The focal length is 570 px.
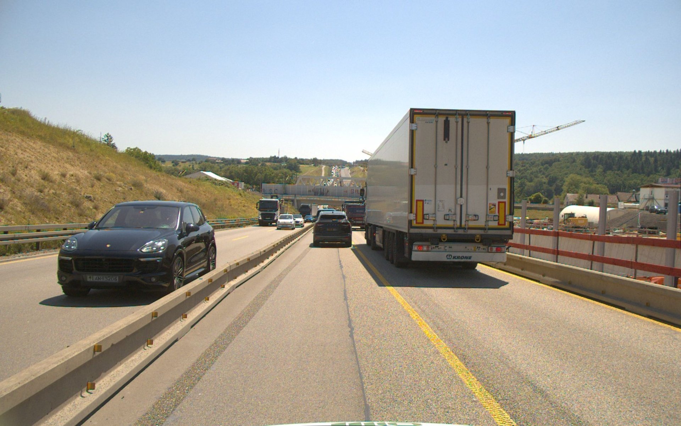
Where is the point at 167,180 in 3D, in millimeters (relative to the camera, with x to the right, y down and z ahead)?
(-22625, -3521, 72745)

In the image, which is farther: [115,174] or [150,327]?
[115,174]

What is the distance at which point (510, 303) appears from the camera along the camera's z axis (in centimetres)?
1001

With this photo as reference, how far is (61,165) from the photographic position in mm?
41858

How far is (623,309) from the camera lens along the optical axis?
9.71 m

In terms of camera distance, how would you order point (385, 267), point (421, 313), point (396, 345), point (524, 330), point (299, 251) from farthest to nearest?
point (299, 251) > point (385, 267) > point (421, 313) > point (524, 330) > point (396, 345)

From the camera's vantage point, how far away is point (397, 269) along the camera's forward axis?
51.9 feet

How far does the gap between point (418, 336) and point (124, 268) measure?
557 centimetres

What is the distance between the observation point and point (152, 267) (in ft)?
33.1

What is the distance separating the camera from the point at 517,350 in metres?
6.59

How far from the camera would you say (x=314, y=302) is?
31.7 ft

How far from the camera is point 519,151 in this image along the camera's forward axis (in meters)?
13.5

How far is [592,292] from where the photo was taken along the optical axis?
11170mm

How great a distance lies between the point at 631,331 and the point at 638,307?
6.79ft

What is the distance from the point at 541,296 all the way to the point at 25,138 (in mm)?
41803

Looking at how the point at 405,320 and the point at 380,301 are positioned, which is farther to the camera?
the point at 380,301

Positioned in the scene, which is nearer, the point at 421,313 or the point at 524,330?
the point at 524,330

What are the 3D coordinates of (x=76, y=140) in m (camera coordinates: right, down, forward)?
(-24.75, -6.06, 52.65)

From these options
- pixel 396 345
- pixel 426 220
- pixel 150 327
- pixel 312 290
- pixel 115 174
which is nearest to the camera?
pixel 150 327

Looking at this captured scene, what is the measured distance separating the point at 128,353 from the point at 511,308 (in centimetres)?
645

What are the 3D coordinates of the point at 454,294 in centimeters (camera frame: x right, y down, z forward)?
(210, 157, 1114)

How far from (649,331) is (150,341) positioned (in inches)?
256

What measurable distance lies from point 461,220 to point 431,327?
242 inches
